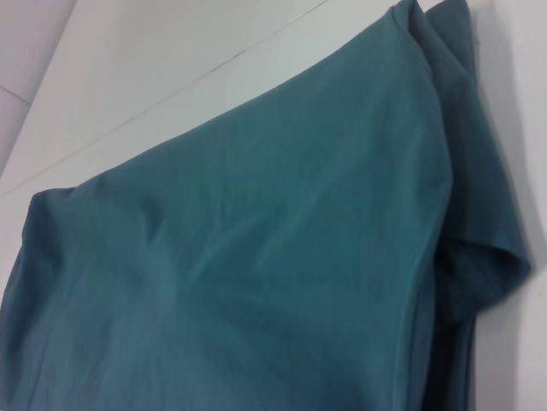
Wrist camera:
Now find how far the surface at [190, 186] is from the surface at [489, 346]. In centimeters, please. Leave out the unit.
25.8
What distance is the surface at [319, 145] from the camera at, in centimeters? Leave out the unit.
31.1
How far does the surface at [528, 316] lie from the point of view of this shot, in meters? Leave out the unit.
0.193
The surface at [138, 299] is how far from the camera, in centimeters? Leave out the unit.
37.8
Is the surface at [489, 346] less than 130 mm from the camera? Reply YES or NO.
NO
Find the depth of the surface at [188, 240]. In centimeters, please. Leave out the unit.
36.3
